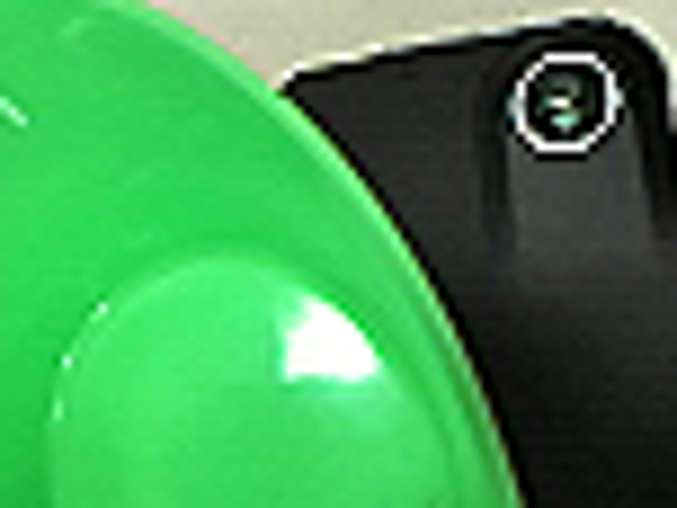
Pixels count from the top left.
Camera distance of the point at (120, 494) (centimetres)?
around 18.3 centimetres

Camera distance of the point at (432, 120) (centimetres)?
around 50.1 centimetres

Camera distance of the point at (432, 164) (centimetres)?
around 49.2 centimetres

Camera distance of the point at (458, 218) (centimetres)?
around 47.7 centimetres

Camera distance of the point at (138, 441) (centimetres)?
around 18.2 centimetres

